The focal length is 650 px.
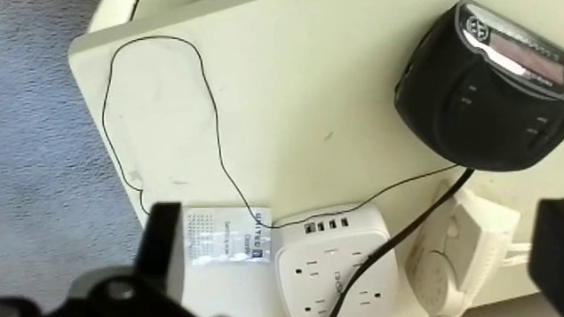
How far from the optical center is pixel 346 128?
0.528 m

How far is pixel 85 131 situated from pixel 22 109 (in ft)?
0.420

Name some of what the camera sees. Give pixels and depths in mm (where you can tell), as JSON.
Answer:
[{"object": "black digital clock", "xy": [493, 95], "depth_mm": 464}, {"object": "black cord", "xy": [405, 232]}, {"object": "small packet", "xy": [226, 233], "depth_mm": 570}, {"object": "white nightstand", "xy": [289, 85], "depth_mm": 503}, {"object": "white power strip", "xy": [333, 264], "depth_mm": 550}]

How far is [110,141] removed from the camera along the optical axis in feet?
1.694

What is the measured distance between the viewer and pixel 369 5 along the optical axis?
47.5cm

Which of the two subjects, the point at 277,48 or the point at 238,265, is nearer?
the point at 277,48

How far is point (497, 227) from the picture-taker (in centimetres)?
52.3

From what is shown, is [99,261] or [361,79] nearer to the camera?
[361,79]

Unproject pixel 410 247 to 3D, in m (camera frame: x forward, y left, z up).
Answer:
(0.605, -0.116, -0.081)

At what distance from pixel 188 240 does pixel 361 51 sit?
0.727 ft

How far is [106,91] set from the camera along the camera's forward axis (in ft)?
1.625

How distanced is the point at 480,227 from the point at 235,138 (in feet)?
0.667

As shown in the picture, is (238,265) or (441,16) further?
(238,265)

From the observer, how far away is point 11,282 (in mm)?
1447

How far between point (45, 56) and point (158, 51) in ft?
2.650

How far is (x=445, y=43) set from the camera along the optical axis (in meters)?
0.458

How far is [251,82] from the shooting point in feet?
1.640

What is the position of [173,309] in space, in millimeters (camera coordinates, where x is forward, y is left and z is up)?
(110, 18, -25)
